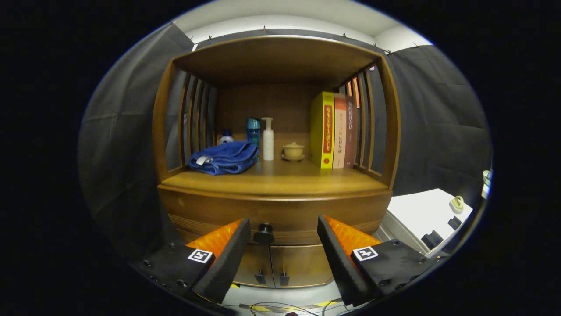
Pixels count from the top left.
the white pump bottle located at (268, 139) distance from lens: 58 cm
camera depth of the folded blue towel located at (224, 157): 38 cm
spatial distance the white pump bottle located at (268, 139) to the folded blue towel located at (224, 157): 24 cm
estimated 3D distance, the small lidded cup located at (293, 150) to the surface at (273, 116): 21 cm
